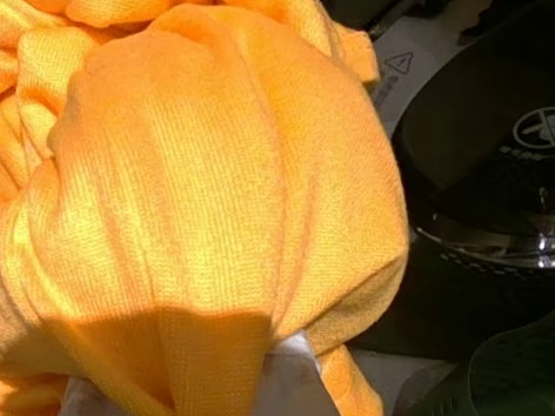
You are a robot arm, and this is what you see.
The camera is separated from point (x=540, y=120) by 0.710 metres.
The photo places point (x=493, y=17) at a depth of 0.598 metres.
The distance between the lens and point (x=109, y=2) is 0.184 metres.
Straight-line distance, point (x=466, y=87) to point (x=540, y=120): 0.085 metres.
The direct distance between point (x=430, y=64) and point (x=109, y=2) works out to 0.479 metres.
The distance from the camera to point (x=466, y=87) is 0.665 metres.
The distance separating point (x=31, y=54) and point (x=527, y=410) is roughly 1.163 metres.
